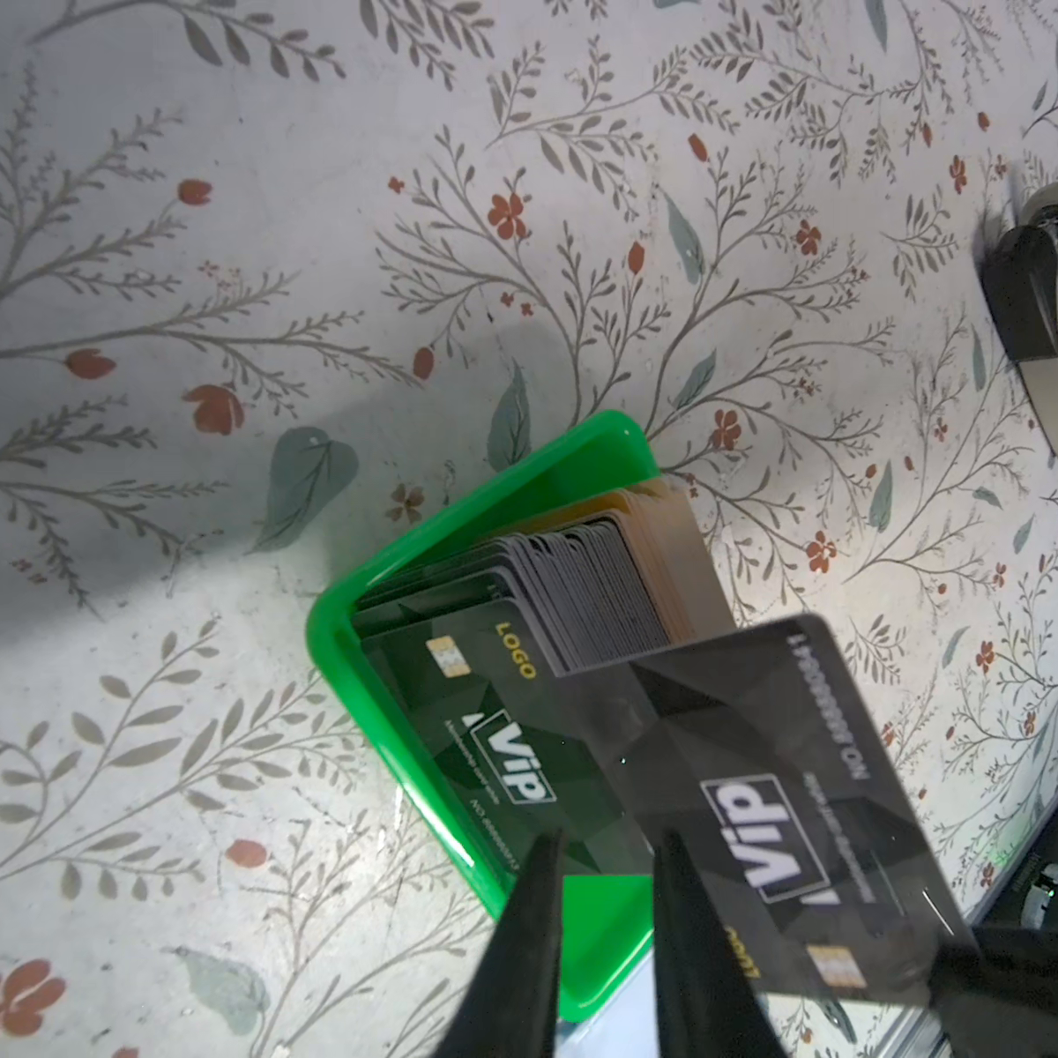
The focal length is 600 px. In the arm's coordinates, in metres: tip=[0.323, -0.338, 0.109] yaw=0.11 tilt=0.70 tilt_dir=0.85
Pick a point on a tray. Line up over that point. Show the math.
Tray: at (456, 513)
Going straight down, the gripper lands at: (448, 729)
Error right in the image ≈ -0.004 m
Error up in the image ≈ 0.054 m
Image right, in the arm's axes = (cos(yaw), sin(yaw)) = (cos(0.11), sin(0.11)) = (0.994, 0.110)
Image up, in the arm's axes = (-sin(yaw), cos(yaw)) = (-0.110, 0.994)
Move = error right * image right + error up * image up = -0.004 * (0.994, 0.110) + 0.054 * (-0.110, 0.994) = (-0.010, 0.053) m
Goal = tip + move = (0.323, -0.338) + (-0.010, 0.053) = (0.313, -0.285) m
Length of the move = sqrt((-0.010)^2 + 0.053^2) = 0.054 m
Already lined up (within 0.02 m)? 0.054 >= 0.02, so no
